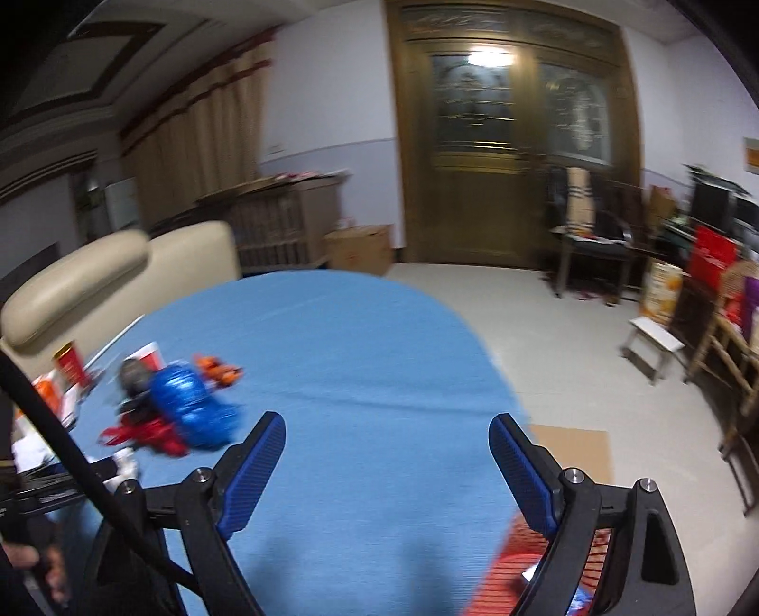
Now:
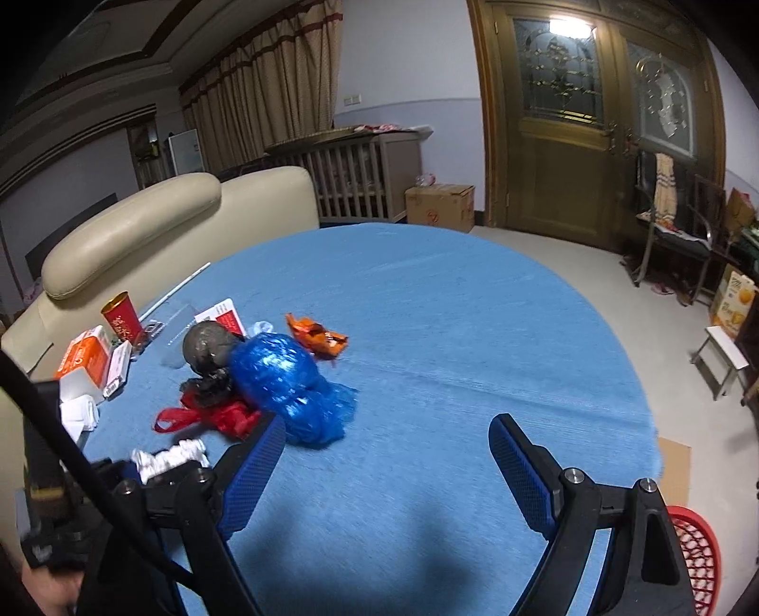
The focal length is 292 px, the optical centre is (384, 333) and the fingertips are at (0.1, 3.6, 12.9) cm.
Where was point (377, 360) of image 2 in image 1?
[263, 384]
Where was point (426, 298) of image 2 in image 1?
[309, 331]
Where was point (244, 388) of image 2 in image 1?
[158, 405]
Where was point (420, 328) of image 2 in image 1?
[300, 356]
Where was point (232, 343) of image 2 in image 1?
[149, 372]
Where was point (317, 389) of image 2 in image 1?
[207, 404]
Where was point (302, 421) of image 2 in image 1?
[194, 428]
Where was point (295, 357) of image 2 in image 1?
[192, 379]
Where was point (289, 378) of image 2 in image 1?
[185, 395]
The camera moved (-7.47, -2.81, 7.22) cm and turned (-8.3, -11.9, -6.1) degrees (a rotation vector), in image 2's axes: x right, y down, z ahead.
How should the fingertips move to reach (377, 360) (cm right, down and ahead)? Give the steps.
Same point in image 1: (263, 384)
Lens distortion: too large to triangulate
Depth by eye ~ 29.7 cm
Right of the camera = (x - centre x) * depth / focal length = (377 - 384) * 29.7 / 292 = -0.7 cm
Down from the camera = (y - centre y) * depth / focal length = (360 - 333) * 29.7 / 292 = 2.7 cm
Offset = (right, down, depth) - fingertips = (-0.7, 2.7, 29.7) - (0.1, 3.6, 12.9) = (-0.8, -0.9, 16.8) cm
Would closing now pinch that exact spot? no
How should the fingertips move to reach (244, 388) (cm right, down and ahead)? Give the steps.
Same point in image 1: (158, 405)
Lens distortion: too large to triangulate
Depth by eye ~ 20.5 cm
Right of the camera ~ -10.8 cm
Down from the camera ~ 4.3 cm
Offset = (right, down, depth) - fingertips = (-10.8, 4.3, 20.5) - (0.1, 3.6, 12.9) = (-10.9, 0.7, 7.6) cm
Would closing now pinch that exact spot? no
